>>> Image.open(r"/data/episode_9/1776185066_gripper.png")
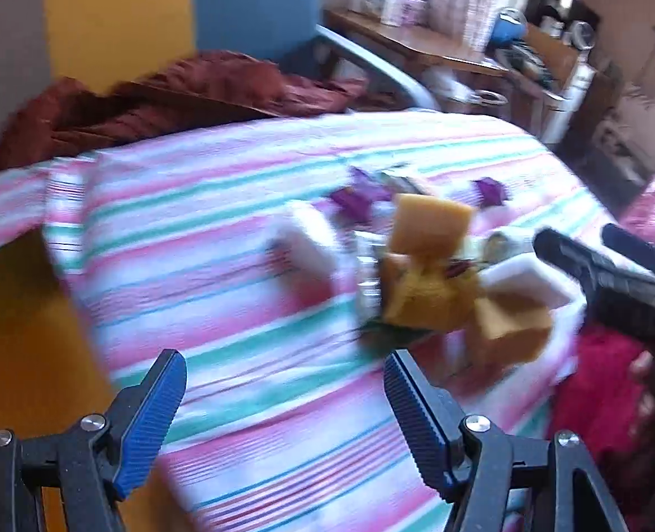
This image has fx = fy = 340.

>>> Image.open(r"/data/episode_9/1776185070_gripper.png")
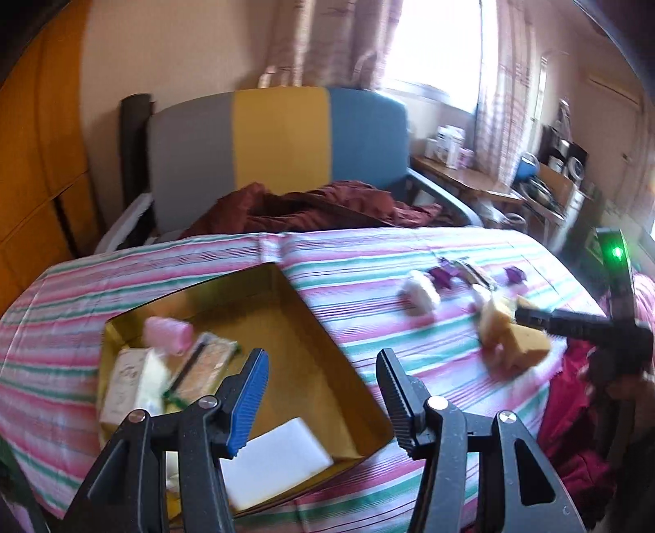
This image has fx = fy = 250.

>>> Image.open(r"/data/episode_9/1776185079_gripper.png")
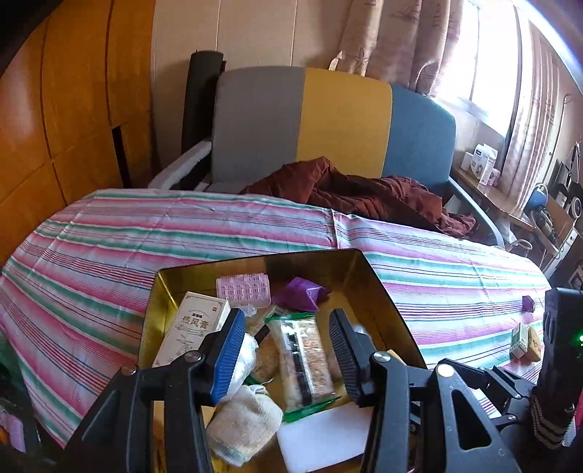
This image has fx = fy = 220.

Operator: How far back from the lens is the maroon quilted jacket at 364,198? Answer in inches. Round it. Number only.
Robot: 21
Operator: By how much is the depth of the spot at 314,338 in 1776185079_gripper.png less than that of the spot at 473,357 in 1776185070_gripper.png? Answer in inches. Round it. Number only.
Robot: 3
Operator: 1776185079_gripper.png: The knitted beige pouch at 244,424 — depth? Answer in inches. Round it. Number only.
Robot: 5
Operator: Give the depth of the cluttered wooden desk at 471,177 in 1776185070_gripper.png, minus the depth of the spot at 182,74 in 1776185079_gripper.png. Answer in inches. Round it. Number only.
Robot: 10
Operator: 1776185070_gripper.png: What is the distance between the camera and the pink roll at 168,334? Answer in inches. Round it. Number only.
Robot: 11
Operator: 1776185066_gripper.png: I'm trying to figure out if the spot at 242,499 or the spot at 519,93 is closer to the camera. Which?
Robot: spot at 242,499
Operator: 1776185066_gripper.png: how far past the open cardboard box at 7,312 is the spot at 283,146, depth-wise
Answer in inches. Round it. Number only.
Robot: 8
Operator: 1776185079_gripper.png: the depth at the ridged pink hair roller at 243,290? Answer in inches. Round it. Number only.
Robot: 10
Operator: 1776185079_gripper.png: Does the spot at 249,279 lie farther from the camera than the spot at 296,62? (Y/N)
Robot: N.
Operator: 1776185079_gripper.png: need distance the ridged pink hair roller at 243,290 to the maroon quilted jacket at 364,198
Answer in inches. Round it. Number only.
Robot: 17
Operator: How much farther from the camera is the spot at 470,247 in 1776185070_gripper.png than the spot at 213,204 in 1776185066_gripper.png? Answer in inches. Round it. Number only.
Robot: 9
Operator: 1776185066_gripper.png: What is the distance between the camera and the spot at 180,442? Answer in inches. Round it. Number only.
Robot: 7
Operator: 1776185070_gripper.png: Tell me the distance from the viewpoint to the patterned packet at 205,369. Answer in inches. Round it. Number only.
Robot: 10
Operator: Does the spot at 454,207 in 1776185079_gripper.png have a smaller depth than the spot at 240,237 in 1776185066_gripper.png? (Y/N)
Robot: N.
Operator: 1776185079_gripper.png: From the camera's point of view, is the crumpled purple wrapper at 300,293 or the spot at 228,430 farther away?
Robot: crumpled purple wrapper at 300,293
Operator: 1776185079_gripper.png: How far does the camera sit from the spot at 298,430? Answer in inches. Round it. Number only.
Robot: 6
